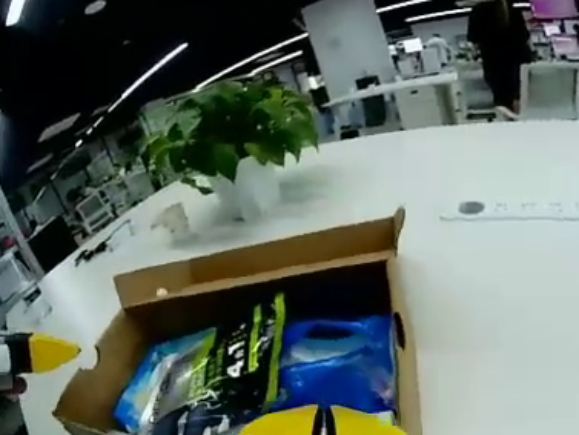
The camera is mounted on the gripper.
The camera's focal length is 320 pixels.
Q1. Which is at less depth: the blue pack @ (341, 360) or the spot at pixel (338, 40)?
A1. Comparing the blue pack @ (341, 360) and the spot at pixel (338, 40), the smaller distance from the camera belongs to the blue pack @ (341, 360).

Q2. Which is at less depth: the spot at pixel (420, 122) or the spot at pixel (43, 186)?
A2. Comparing the spot at pixel (420, 122) and the spot at pixel (43, 186), the smaller distance from the camera belongs to the spot at pixel (420, 122).

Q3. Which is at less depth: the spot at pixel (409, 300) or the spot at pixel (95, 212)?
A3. Comparing the spot at pixel (409, 300) and the spot at pixel (95, 212), the smaller distance from the camera belongs to the spot at pixel (409, 300).

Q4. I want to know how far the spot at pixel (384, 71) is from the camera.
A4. The camera is separated from the spot at pixel (384, 71) by 16.3 feet.

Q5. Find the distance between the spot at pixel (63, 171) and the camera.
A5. The spot at pixel (63, 171) appears at a camera distance of 16.5 feet.

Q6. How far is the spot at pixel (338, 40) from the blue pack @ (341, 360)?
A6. The segment joining the spot at pixel (338, 40) and the blue pack @ (341, 360) has a length of 19.0 feet.

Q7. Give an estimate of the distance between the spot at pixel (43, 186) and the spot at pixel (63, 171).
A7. The actual distance between the spot at pixel (43, 186) and the spot at pixel (63, 171) is close to 1.6 feet.

